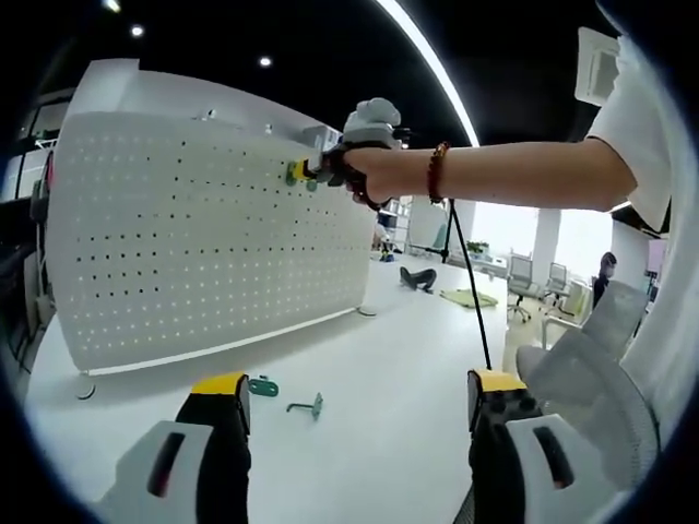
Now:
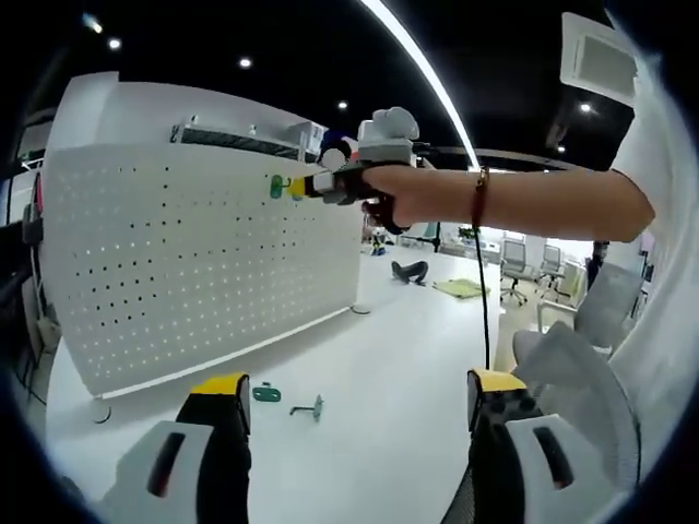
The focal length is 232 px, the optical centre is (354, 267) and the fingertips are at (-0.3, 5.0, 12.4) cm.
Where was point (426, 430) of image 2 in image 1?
[429, 437]
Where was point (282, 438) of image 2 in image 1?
[280, 435]
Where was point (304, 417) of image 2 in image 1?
[302, 414]
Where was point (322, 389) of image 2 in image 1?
[322, 387]
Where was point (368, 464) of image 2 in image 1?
[368, 469]
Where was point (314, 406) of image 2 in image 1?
[313, 404]
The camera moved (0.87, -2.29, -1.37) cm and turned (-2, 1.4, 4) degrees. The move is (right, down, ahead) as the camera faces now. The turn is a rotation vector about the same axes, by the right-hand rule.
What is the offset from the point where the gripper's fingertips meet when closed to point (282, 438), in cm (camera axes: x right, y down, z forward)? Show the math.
Same point in image 1: (280, 435)
Lens distortion: too large to triangulate
Estimated depth: about 22.7 cm
Right of the camera: about -9.3 cm
Down from the camera: about 22.0 cm
Offset = (right, down, depth) - fingertips = (-9.3, 22.0, 22.7) - (-0.3, 5.0, 12.4) = (-9.0, 17.0, 10.3) cm
Would closing now pinch that exact spot? no
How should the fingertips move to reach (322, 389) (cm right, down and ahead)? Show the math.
Same point in image 1: (322, 387)
Lens distortion: too large to triangulate
Estimated depth: about 33.7 cm
Right of the camera: about -5.2 cm
Down from the camera: about 19.9 cm
Offset = (right, down, depth) - fingertips = (-5.2, 19.9, 33.7) - (-0.3, 5.0, 12.4) = (-4.9, 14.9, 21.3) cm
Would closing now pinch that exact spot? no
